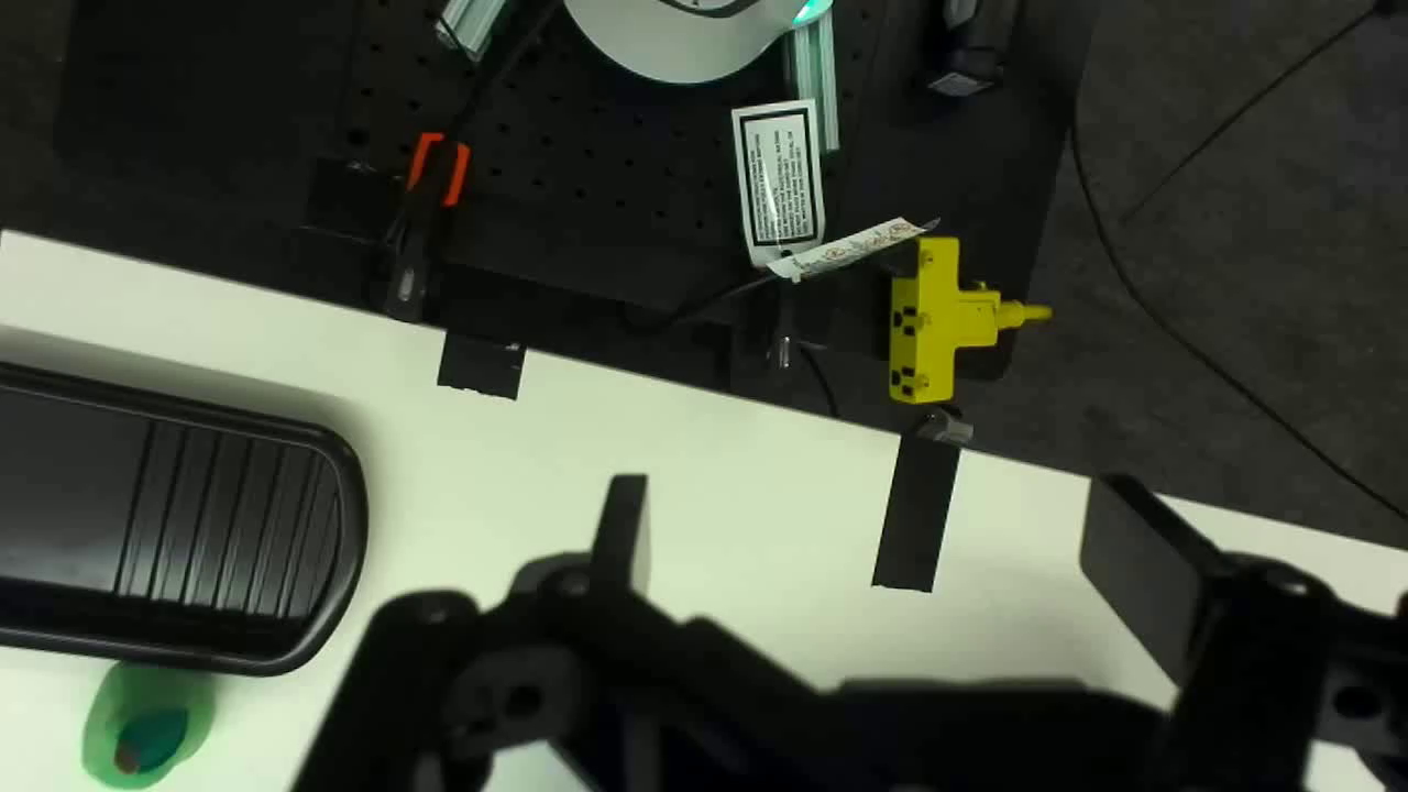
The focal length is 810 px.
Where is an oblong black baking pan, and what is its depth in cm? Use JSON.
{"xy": [183, 504], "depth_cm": 47.8}
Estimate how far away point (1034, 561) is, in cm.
62.1
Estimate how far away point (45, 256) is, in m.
0.456
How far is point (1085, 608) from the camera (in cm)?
63.6
